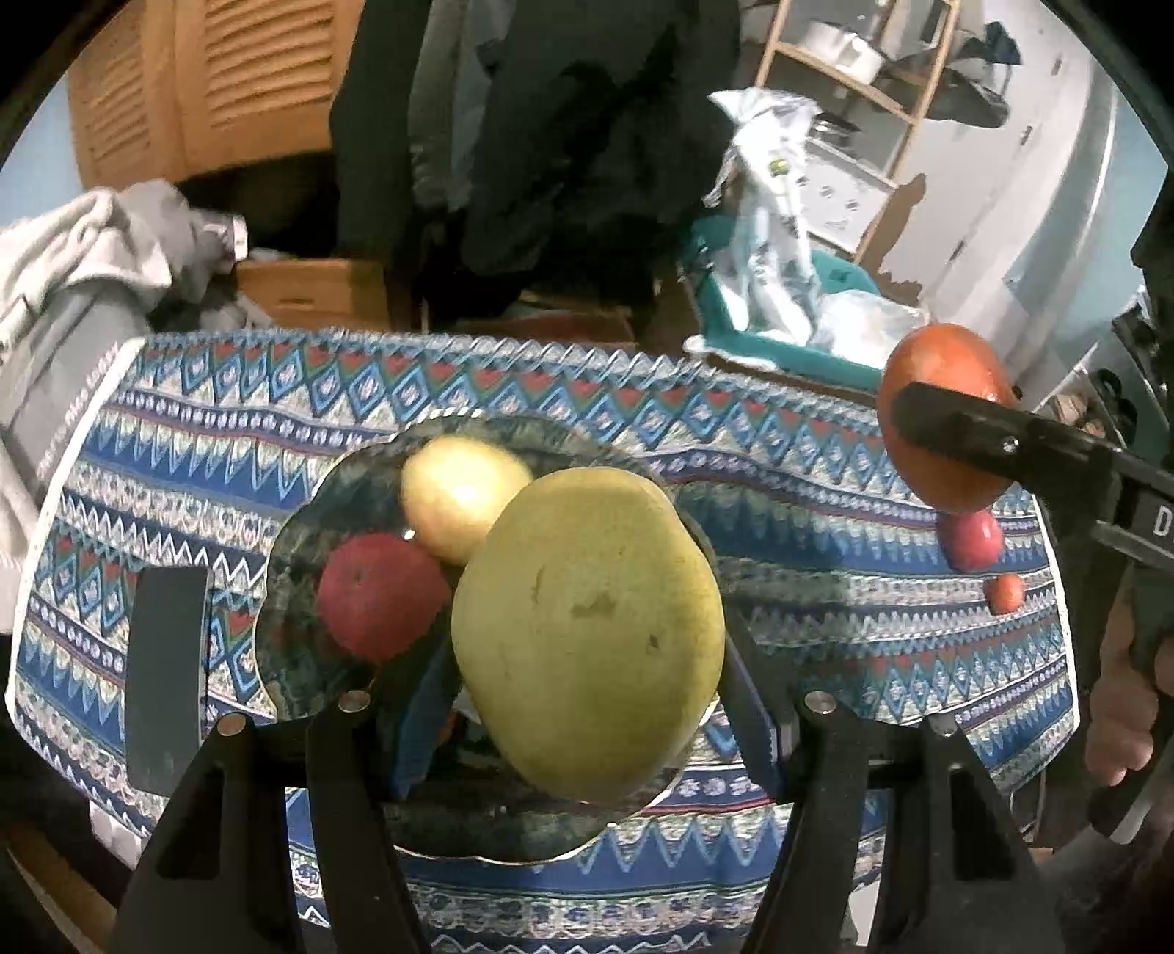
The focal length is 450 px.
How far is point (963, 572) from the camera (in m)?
0.343
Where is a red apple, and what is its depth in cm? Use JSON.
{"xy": [378, 595], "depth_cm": 19.3}
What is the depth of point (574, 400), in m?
0.327
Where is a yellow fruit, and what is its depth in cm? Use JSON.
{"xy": [459, 496], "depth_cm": 22.0}
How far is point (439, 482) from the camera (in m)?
0.219
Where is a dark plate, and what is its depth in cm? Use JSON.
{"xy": [294, 646], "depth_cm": 19.6}
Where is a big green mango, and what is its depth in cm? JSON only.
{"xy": [588, 632], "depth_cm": 7.9}
